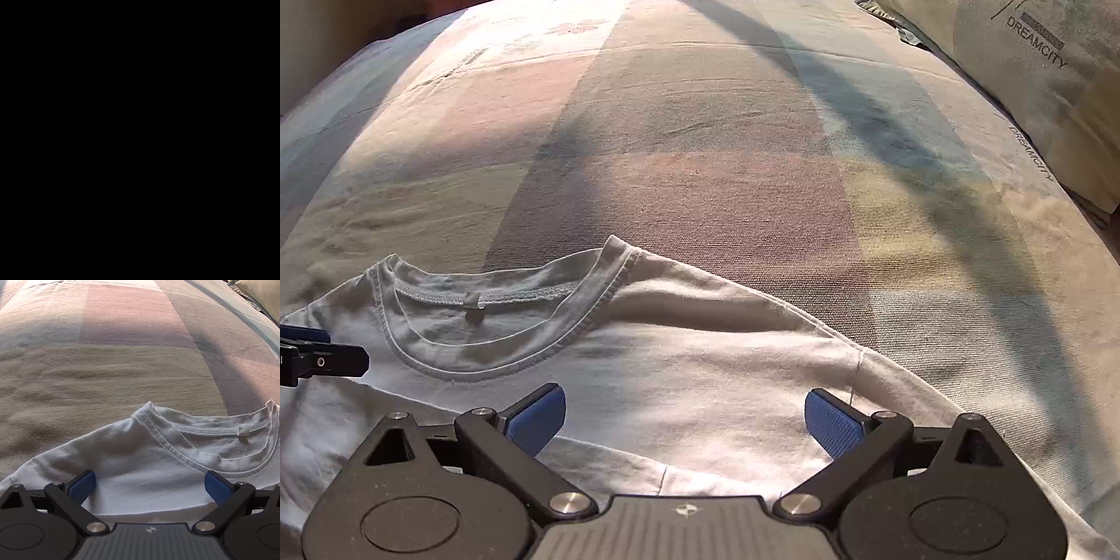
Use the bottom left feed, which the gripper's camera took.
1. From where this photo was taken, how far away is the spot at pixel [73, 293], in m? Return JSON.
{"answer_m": 0.29}
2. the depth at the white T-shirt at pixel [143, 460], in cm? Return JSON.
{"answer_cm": 16}
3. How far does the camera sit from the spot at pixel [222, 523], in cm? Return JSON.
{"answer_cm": 6}
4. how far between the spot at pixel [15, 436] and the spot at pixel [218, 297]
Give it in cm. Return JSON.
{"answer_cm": 65}
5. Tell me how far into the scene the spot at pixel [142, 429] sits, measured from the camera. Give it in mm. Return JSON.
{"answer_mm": 167}
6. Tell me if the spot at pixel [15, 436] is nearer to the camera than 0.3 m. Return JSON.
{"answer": true}
